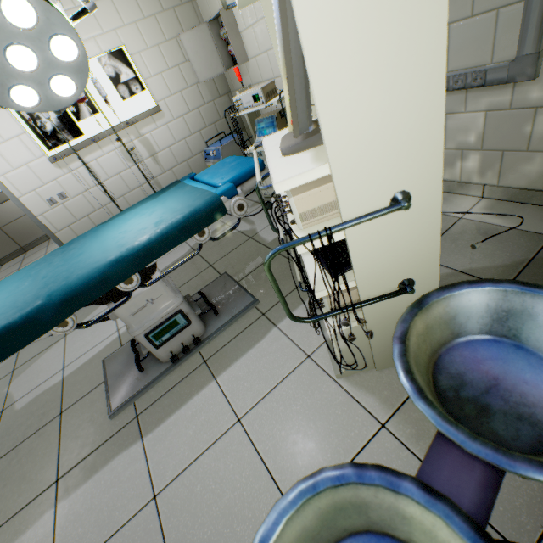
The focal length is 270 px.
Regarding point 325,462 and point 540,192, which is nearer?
point 325,462

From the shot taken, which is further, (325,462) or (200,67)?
(200,67)

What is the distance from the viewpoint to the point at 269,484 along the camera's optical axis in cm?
117

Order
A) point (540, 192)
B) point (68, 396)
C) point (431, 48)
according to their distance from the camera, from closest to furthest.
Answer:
point (431, 48) → point (540, 192) → point (68, 396)

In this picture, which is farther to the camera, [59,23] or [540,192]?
[540,192]

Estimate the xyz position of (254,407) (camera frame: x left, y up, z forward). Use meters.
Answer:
(0.09, -0.72, 1.45)

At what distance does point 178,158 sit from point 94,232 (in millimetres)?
2494

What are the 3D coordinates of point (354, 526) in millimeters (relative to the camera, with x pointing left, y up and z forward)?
(-146, -450, 479)

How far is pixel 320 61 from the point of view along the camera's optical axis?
21.7 inches

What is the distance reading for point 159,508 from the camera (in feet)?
4.09

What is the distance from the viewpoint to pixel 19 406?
2125mm

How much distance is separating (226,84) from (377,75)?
13.2 feet

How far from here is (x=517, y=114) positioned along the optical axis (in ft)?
5.30

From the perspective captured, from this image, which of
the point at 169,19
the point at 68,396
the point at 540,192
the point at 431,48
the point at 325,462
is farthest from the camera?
the point at 169,19

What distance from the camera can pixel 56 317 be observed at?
1228 millimetres

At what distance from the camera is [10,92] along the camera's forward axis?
58.2 inches

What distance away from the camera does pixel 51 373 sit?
7.54ft

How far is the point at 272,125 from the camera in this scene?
2557 millimetres

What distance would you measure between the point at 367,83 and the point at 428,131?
0.64 ft

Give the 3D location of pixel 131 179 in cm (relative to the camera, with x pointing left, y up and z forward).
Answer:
(187, 122, 361)

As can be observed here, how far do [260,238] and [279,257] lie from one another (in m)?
0.45

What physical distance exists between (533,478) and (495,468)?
0.13ft

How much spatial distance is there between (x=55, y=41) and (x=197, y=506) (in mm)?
2380
